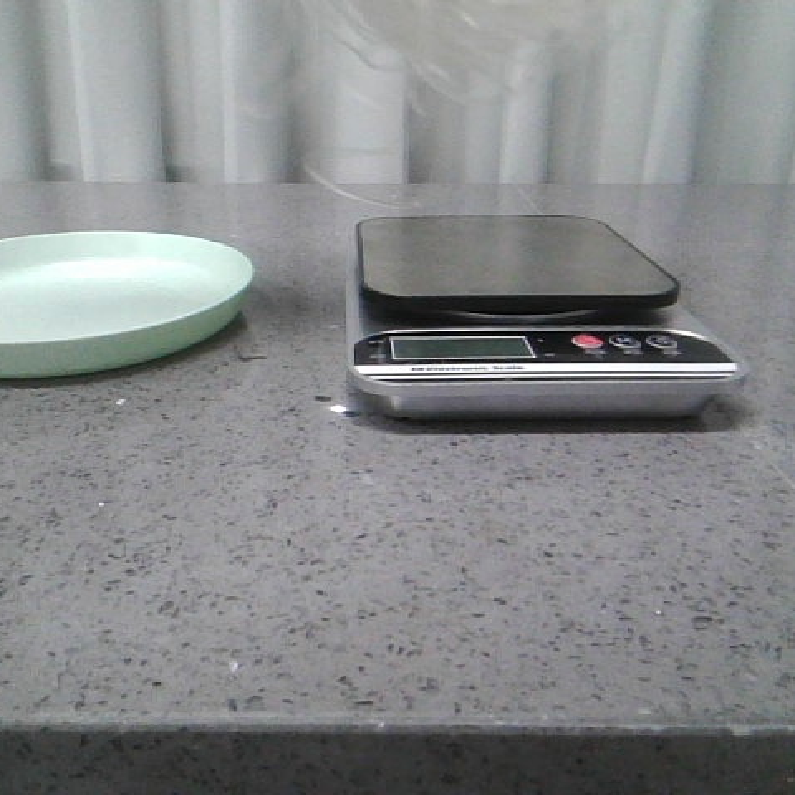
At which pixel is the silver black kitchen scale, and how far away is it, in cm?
(494, 303), 33.1 cm
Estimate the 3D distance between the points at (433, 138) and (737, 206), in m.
0.320
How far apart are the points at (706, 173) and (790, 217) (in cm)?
9.2
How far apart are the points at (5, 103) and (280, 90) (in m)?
0.254
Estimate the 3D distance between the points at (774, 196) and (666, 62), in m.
0.191
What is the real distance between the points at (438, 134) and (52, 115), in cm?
38.6
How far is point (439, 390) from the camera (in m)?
0.286
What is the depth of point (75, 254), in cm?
48.6
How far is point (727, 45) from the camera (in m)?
0.785
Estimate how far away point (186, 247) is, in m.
0.478
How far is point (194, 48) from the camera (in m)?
0.786
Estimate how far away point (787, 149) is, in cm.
78.8
